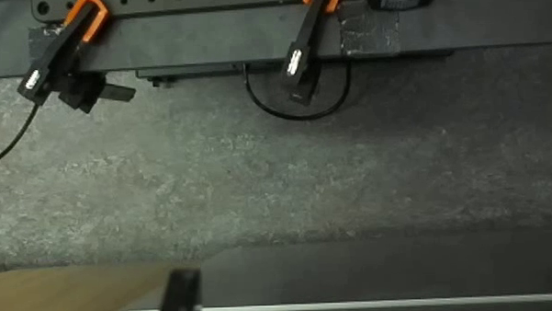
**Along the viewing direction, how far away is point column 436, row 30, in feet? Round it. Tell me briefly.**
Close to 2 ft.

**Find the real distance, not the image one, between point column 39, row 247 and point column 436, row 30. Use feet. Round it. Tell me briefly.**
4 ft

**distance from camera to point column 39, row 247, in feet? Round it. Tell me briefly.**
5 ft, roughly.

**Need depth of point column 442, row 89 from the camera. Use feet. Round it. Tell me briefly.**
Roughly 5 ft from the viewpoint.

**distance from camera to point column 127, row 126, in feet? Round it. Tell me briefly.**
About 5 ft.

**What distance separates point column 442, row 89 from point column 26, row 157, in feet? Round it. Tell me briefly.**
Close to 3 ft.

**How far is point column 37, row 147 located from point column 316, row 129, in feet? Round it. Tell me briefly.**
roughly 2 ft

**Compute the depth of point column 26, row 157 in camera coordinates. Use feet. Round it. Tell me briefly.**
About 5 ft.

